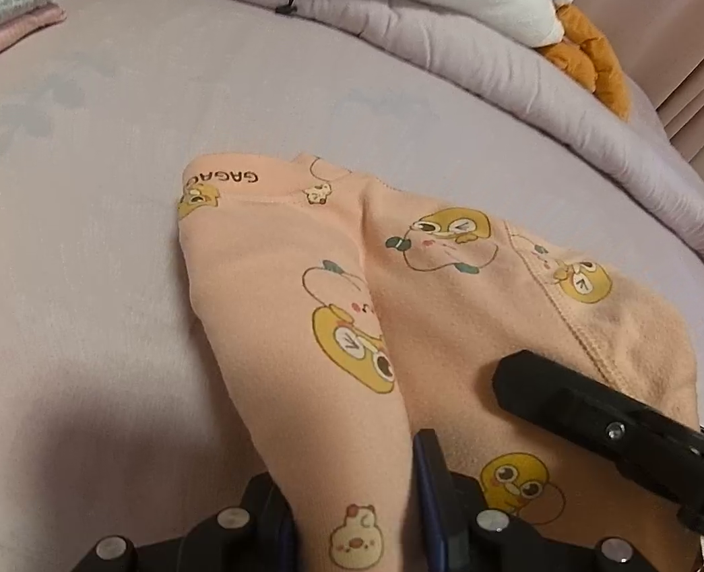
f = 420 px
> The spot at pixel x=318, y=257 is how far from the camera? I need it in cm.
12.6
> Determine whether the spot at pixel x=323, y=386 is positioned at a distance of less than 5 cm from the camera.
No.
> I need to know which is nearer the camera, the spot at pixel x=366, y=533 or the spot at pixel x=337, y=232.
spot at pixel x=366, y=533
> camera to the spot at pixel x=400, y=318 distance pls
I need it in cm.
13.1
> Has the spot at pixel x=368, y=310 got more than 30 cm of space between it and the camera?
No.
> What depth does the camera see the spot at pixel x=451, y=493 at? I need it in cm.
8.0
> Could you work out the distance between the spot at pixel x=451, y=493 and the spot at pixel x=366, y=533? I need it in cm.
2.1
